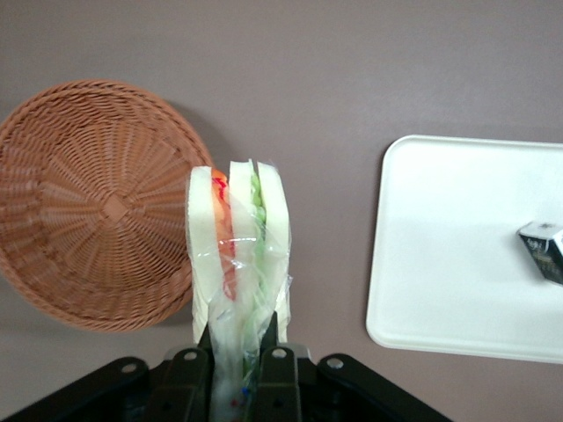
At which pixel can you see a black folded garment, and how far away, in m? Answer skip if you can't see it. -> skip
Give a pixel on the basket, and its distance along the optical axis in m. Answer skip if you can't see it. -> <92, 207>, 0.434 meters
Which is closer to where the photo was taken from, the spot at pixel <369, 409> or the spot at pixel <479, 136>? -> The spot at pixel <369, 409>.
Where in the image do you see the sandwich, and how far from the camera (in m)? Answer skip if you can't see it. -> <238, 230>, 0.160 meters
